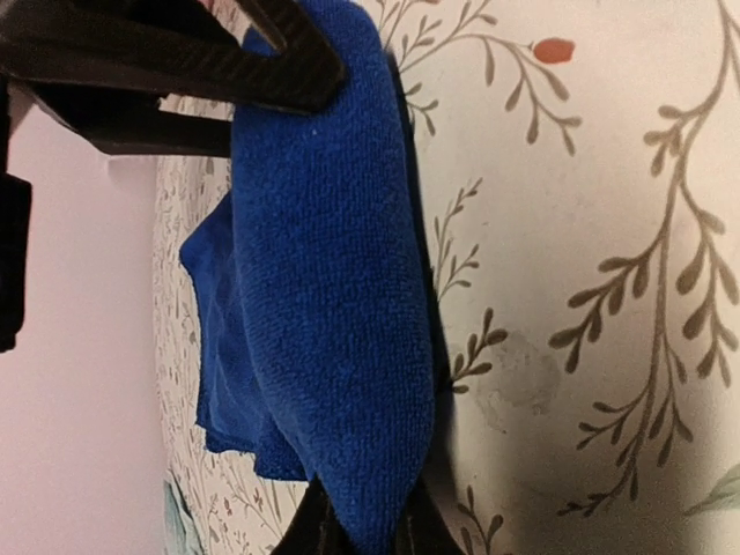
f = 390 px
- Estimate how far from the lens the spot at pixel (x=64, y=50) is. Use a full sentence.
- The z-distance from the camera to the spot at pixel (x=64, y=50) is 5.5 cm.
- is the spot at pixel (x=204, y=45) further away than 13 cm from cam
Answer yes or no.
- No.
- distance from camera to the spot at pixel (x=61, y=343)? Use a full sentence.
- The distance between the lens and the spot at pixel (x=61, y=343) is 45.7 cm.
- Has the spot at pixel (x=115, y=66) got more than 3 cm of space between it and the camera? Answer yes or no.
- Yes.
- What's the distance from my viewpoint to the spot at pixel (x=612, y=454)? Use a full sentence.
- The camera depth at the spot at pixel (x=612, y=454) is 6.0 cm.
- Quick one: depth of the spot at pixel (x=376, y=411)? Use a full sentence.
- From the lens, the spot at pixel (x=376, y=411) is about 7.0 cm away.
- How far is the spot at pixel (x=213, y=36) from me, looking through this camera? Use a full sentence.
- In this image, the depth of the spot at pixel (x=213, y=36) is roughly 11.8 cm.
- From the spot at pixel (x=61, y=343), how far is the spot at pixel (x=376, y=411)? Use a full sentence.
- Measured point to point, the spot at pixel (x=61, y=343) and the spot at pixel (x=376, y=411) are 60.1 cm apart.
